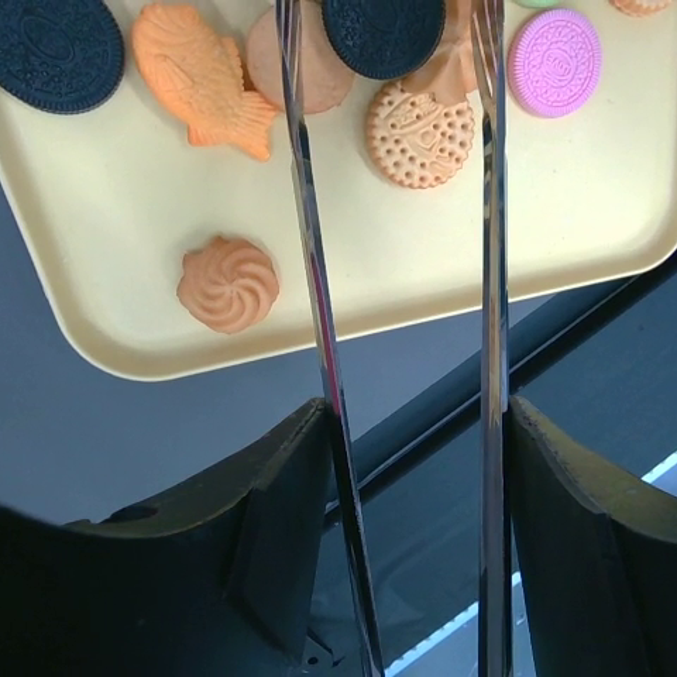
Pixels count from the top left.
Am I right that the orange cookie located at (x=421, y=137) is wider than 3cm?
A: Yes
B: No

A

What's the as-the-crow-flies distance from the orange cookie located at (x=421, y=137) to the tray located at (x=110, y=191)?
A: 9.1cm
B: 18.2cm
C: 12.9cm
D: 25.7cm

C

